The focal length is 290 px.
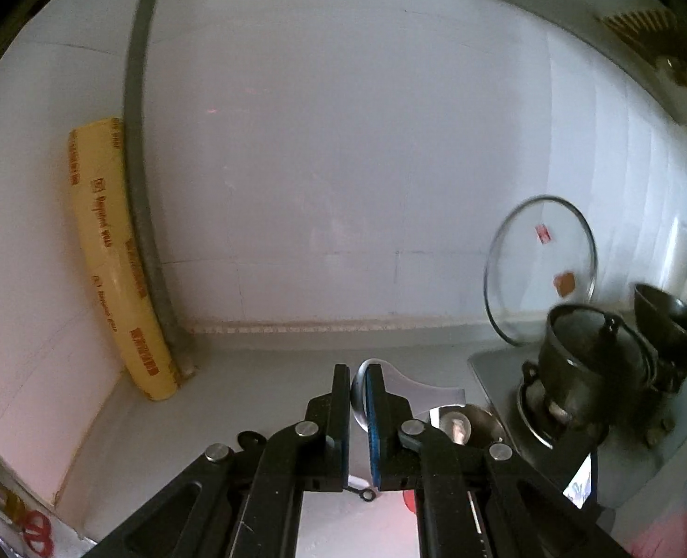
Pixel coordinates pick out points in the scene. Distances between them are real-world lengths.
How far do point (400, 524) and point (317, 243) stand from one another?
1.426ft

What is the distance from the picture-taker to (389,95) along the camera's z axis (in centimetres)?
37.5

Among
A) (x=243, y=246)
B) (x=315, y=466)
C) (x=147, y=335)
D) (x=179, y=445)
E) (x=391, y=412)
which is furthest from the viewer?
(x=243, y=246)

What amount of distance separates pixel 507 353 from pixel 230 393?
1.761 feet

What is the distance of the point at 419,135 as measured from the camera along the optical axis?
15.85 inches

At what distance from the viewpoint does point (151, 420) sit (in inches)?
13.96

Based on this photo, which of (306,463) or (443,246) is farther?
(443,246)

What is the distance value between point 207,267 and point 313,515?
1.445ft

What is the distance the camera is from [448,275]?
1.672 ft

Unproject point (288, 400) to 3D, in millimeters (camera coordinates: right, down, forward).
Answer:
(-90, 195, 428)

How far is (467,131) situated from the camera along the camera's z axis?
396mm

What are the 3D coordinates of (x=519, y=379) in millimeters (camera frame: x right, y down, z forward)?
(327, 184, 437)

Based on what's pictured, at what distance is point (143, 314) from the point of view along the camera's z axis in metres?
0.36

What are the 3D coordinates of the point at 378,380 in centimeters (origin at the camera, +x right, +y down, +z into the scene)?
(1.3, 3.8, 10.3)

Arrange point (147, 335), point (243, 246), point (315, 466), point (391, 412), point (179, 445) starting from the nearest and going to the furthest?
point (315, 466)
point (391, 412)
point (179, 445)
point (147, 335)
point (243, 246)

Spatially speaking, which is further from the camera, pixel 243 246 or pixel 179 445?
pixel 243 246

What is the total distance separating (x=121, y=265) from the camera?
311 millimetres

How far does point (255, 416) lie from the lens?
39.5 cm

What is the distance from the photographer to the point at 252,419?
1.274 feet

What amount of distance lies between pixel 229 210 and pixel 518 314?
0.62m

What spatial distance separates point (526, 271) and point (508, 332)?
0.446ft

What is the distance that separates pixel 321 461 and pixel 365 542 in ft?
0.94

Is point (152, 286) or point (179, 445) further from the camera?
point (152, 286)
